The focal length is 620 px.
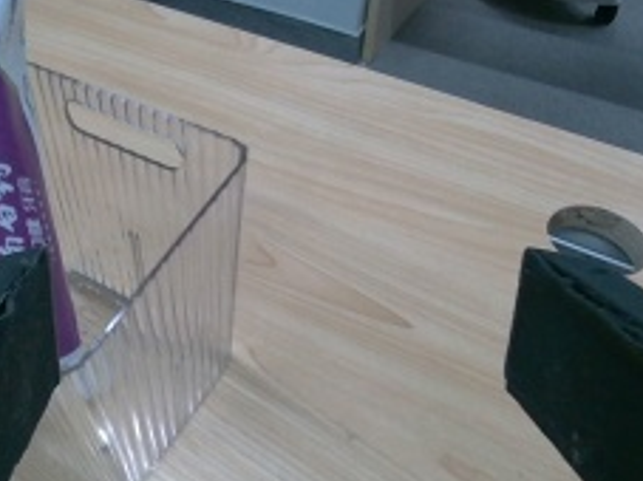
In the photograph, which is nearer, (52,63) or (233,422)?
(233,422)

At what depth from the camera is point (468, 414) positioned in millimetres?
267

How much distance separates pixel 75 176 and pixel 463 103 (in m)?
0.266

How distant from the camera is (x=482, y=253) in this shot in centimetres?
33.1

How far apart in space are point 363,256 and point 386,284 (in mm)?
20

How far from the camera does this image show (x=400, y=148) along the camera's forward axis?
382mm

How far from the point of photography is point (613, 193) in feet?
1.211

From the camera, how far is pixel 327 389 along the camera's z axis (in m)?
0.268

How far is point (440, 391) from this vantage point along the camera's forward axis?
27.3 cm

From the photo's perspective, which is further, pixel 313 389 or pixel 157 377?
pixel 313 389

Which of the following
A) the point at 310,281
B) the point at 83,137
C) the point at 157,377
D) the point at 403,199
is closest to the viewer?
the point at 157,377

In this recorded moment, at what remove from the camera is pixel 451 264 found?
323 mm

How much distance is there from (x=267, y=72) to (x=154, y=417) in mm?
285

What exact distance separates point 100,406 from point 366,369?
13.9cm

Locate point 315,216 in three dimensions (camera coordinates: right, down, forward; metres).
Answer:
(-0.004, -0.013, 0.338)

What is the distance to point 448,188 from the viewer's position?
0.362 meters

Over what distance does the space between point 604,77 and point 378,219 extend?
1416 millimetres

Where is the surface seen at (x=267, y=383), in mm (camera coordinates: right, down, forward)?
(-24, 62, 266)

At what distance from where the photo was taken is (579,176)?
37.7 cm

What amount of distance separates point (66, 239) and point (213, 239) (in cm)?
12.1

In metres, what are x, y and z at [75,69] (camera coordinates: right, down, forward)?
(-0.175, -0.122, 0.417)

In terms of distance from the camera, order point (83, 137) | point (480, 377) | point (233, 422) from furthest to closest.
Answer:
point (480, 377) > point (233, 422) > point (83, 137)

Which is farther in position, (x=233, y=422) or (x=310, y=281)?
(x=310, y=281)
